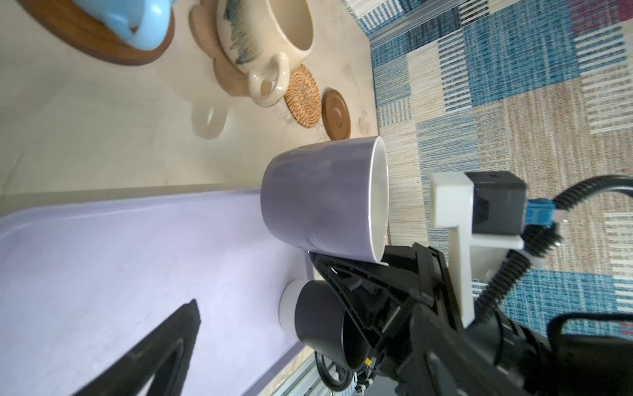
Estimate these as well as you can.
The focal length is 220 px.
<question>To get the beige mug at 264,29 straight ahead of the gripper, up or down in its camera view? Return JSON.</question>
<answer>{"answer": "up"}</answer>
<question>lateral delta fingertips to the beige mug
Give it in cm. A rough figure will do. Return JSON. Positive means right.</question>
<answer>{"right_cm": -3}</answer>
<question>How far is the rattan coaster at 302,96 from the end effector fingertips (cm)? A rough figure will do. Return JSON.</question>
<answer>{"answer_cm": 36}</answer>
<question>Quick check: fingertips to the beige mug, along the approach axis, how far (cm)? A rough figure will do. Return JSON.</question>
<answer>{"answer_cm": 20}</answer>
